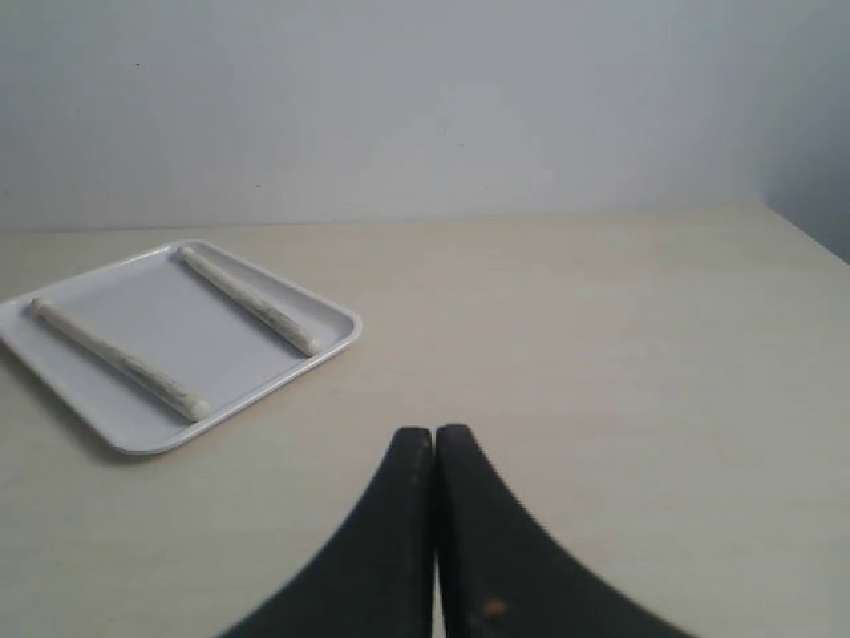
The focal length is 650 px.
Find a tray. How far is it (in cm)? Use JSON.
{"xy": [142, 302], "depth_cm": 54.5}
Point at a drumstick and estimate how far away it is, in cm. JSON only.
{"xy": [128, 364], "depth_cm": 45.8}
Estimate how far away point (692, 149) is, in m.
0.681
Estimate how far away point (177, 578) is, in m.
0.320
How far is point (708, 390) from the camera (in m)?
0.443
